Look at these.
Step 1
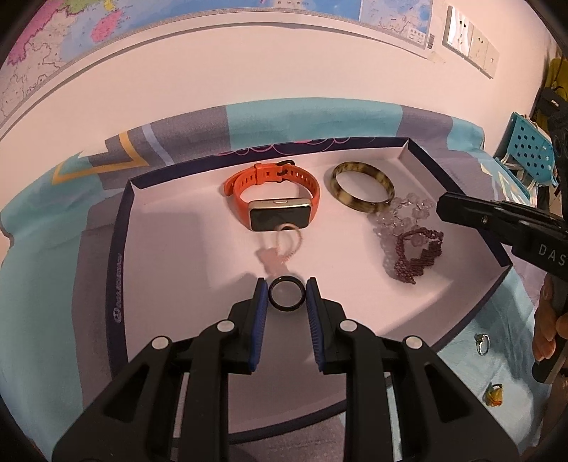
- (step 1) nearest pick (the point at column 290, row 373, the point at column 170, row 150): point at column 290, row 373
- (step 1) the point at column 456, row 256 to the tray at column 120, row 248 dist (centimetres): 26.9
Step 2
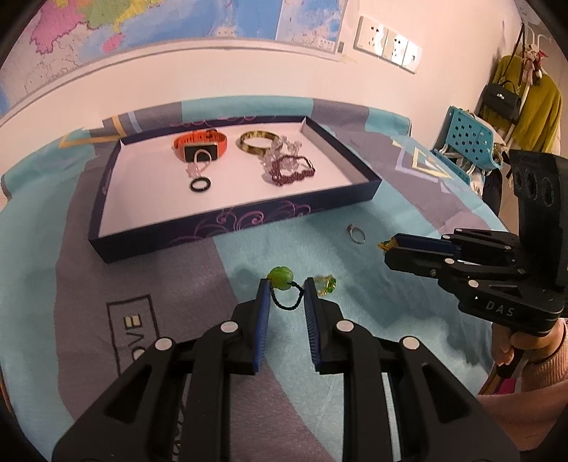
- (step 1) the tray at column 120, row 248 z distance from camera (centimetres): 11.6
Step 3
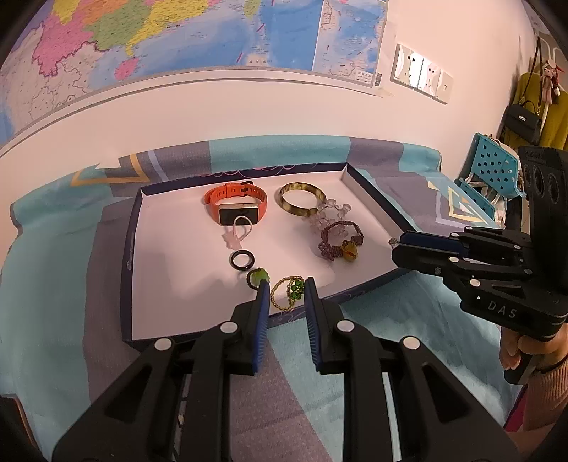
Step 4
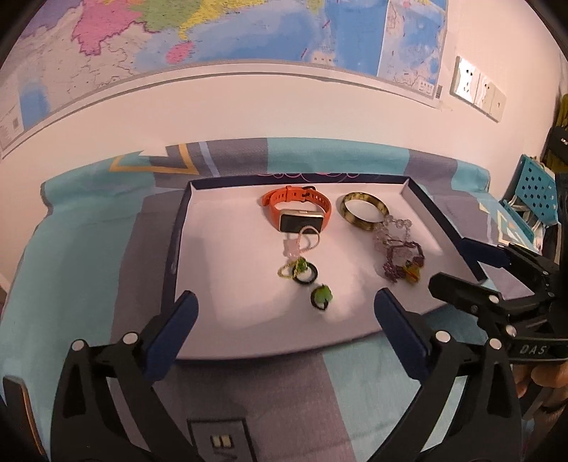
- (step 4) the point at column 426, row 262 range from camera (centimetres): 20.5
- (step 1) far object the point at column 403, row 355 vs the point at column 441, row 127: point at column 441, row 127
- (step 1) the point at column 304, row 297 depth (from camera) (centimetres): 12.6
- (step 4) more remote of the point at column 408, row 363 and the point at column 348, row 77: point at column 348, row 77
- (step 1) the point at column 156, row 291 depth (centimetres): 11.9
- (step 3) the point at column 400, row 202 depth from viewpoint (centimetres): 31.6
